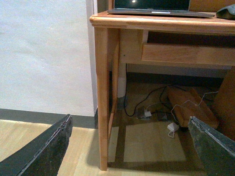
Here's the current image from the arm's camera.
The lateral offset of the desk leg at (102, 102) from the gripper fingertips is 60 millimetres left.
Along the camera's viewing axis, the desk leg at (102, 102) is 531 millimetres out.
